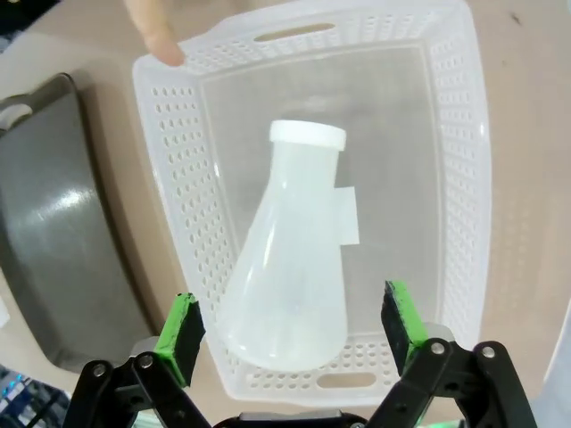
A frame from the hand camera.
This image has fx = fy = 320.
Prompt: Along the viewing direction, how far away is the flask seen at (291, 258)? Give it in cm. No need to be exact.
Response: approx. 22 cm

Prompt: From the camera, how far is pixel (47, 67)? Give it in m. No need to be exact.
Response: approx. 0.27 m

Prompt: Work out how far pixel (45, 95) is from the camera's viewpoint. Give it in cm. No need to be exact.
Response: approx. 26 cm

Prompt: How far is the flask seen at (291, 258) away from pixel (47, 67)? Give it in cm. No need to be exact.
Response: approx. 34 cm

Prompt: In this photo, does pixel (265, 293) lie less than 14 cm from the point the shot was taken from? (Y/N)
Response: N

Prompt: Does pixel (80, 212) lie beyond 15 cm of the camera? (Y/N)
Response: Y

